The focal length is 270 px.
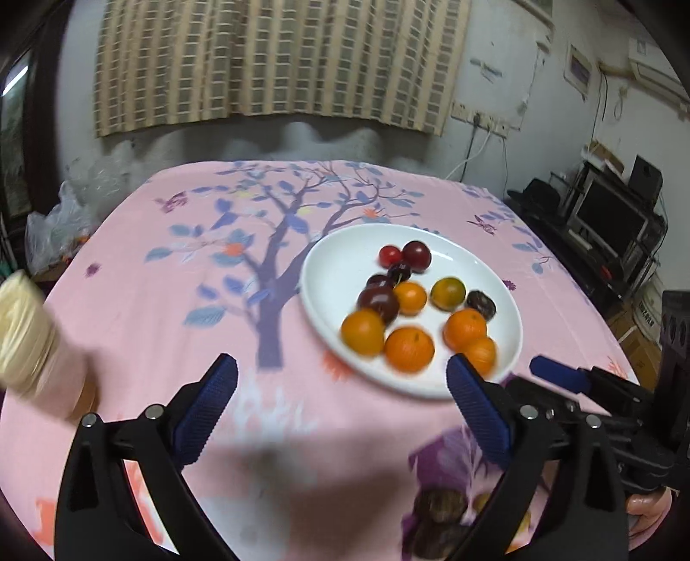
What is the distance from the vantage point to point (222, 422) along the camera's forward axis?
0.559 ft

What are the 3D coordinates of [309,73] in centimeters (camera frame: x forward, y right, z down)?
(71.9, -11.2, -74.9)

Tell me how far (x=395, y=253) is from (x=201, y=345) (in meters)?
0.24

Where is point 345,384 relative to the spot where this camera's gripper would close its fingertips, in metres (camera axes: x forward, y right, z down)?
(0.082, 0.004, 0.049)

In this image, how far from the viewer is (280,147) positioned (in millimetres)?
927

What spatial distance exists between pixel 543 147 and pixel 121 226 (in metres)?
1.71

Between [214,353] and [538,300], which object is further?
[538,300]

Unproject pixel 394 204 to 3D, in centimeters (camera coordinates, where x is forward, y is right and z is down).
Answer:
(48.4, 10.1, -15.2)

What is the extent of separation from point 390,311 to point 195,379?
7.24 inches

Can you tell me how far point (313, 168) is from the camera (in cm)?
55.5

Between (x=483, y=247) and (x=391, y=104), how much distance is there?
625 mm

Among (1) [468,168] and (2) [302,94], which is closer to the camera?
(2) [302,94]

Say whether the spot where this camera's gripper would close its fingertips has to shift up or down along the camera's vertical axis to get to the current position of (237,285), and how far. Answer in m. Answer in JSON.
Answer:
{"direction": "up", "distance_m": 0.033}

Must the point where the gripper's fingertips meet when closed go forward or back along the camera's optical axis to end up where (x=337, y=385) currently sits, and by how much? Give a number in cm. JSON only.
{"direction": "forward", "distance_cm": 8.0}

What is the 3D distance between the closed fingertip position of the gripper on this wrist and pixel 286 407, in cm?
9.6

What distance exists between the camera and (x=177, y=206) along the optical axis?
14.83 inches

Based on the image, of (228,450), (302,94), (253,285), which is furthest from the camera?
(302,94)

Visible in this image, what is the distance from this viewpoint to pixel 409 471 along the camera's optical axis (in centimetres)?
16.1

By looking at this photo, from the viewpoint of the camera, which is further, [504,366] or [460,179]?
[460,179]

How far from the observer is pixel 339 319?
0.26m

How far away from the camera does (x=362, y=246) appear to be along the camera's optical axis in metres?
0.35

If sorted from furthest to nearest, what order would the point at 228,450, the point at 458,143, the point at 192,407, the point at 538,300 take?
the point at 458,143 > the point at 538,300 > the point at 228,450 > the point at 192,407

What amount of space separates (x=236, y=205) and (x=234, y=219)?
1.65 inches

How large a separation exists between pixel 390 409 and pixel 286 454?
92 millimetres

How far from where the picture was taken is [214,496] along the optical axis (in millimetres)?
125

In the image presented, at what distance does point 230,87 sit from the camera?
627 mm

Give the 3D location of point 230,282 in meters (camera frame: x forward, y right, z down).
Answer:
(0.281, -0.124, -0.002)
